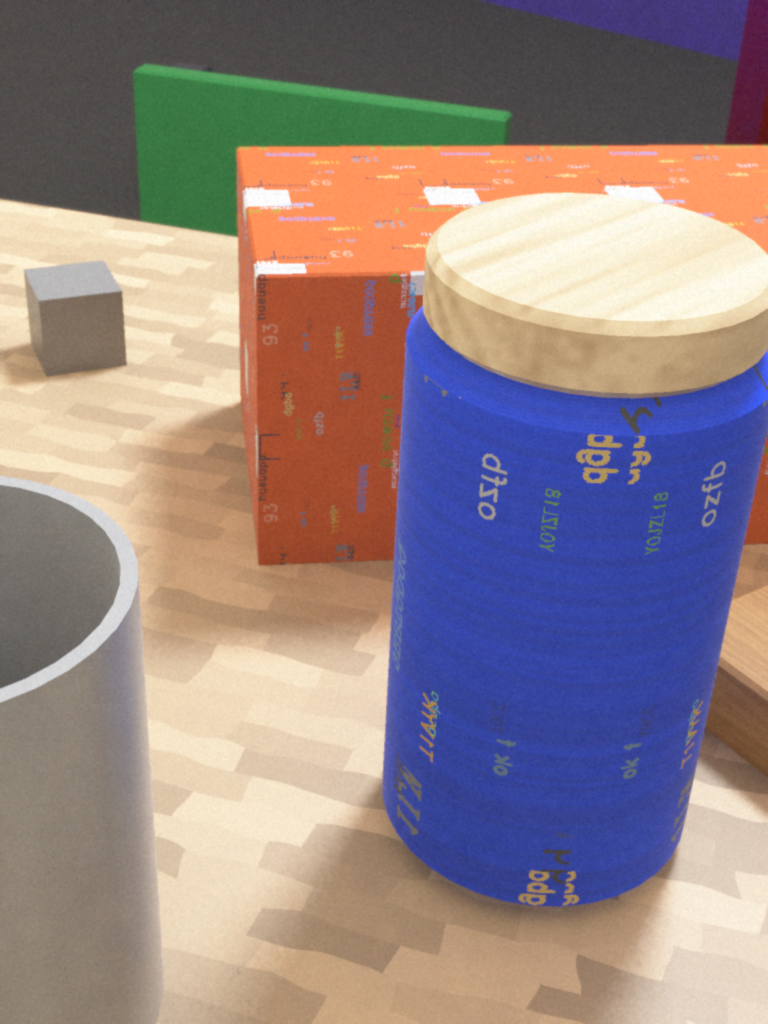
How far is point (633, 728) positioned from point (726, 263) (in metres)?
0.095

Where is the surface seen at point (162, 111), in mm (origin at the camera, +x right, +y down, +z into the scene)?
(-293, -530, 1879)

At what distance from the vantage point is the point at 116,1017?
0.271 metres

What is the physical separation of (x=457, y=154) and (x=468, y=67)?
3.516 metres

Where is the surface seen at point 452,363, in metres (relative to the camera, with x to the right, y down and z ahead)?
(0.013, -0.028, 0.265)

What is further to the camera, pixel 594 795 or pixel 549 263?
pixel 594 795

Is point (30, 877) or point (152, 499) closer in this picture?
point (30, 877)

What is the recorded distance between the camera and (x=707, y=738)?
37.4 cm

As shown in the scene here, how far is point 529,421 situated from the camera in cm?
25.4

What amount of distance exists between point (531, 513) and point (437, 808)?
0.084 meters

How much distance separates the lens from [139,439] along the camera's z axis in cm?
49.6

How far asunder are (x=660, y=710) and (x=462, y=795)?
4.7 cm

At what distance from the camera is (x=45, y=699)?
0.221 m

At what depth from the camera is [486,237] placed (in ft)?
0.903

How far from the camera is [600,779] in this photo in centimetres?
29.6

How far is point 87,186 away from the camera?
292.2 centimetres

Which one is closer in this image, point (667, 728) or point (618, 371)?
point (618, 371)
